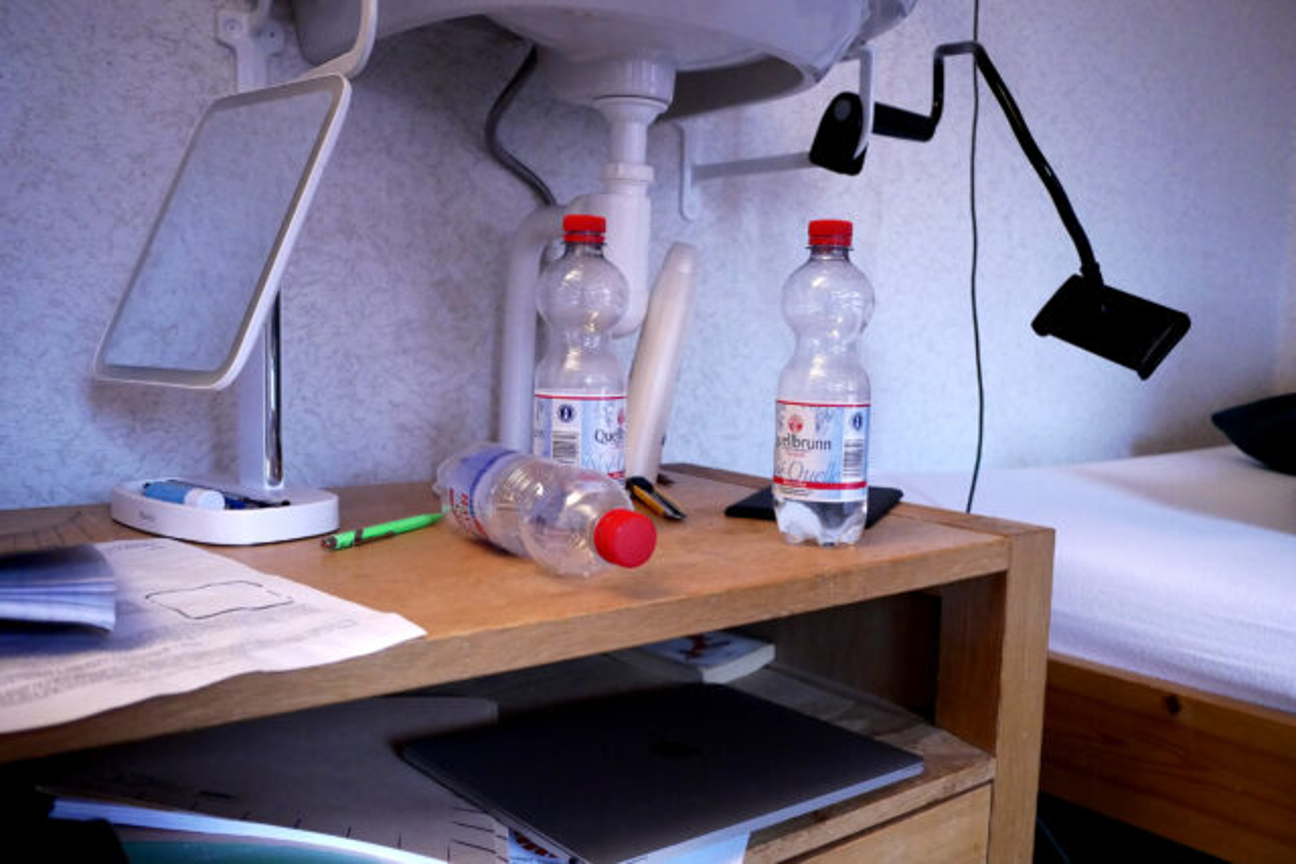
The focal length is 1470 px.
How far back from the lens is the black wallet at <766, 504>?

44.0 in

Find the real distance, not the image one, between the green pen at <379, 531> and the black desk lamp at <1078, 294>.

29.4 in

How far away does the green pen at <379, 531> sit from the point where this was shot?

38.9 in

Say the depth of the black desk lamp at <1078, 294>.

55.0 in

